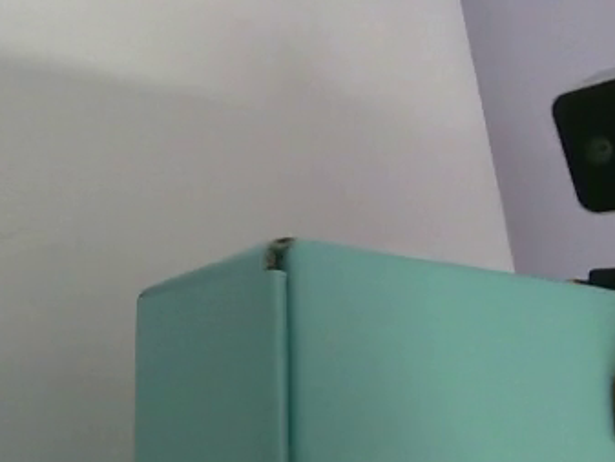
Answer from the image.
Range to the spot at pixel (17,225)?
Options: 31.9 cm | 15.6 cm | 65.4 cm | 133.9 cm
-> 15.6 cm
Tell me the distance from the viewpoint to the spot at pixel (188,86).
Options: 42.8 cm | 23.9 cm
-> 23.9 cm
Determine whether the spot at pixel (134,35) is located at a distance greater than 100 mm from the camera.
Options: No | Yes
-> Yes
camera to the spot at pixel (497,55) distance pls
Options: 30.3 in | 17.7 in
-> 30.3 in
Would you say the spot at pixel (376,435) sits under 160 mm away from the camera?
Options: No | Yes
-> Yes
